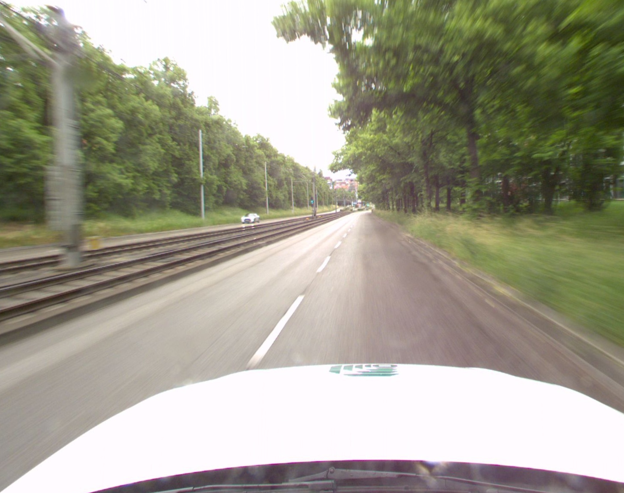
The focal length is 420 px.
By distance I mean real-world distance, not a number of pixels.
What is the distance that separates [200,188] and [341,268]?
152 feet

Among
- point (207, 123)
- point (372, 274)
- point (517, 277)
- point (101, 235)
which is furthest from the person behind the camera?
point (207, 123)

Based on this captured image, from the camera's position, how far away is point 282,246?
697 inches

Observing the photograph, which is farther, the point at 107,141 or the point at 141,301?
the point at 107,141

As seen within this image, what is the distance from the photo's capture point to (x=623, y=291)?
159 inches

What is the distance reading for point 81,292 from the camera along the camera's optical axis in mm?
8226

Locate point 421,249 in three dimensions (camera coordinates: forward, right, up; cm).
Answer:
(1452, 390, -9)

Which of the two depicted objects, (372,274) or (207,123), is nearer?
(372,274)

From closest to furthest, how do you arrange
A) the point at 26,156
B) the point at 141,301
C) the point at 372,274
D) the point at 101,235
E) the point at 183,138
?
the point at 141,301 → the point at 372,274 → the point at 101,235 → the point at 26,156 → the point at 183,138

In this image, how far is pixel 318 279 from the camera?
9016 millimetres

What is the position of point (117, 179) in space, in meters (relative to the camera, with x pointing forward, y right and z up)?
(32.58, -14.24, 5.07)

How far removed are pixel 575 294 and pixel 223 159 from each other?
65.1m

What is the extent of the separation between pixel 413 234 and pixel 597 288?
51.6 ft

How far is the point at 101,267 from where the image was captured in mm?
12857

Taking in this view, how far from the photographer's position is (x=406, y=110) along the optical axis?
13601 millimetres

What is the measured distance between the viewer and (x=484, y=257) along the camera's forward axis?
27.1 ft

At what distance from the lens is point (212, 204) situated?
201ft

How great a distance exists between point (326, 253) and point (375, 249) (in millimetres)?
1838

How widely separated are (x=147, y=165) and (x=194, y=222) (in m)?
8.81

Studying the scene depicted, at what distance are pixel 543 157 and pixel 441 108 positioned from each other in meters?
8.82

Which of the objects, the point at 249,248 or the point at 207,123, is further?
the point at 207,123

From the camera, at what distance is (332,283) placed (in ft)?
28.1

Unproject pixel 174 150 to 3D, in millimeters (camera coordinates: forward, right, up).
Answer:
(46597, -14706, 10406)
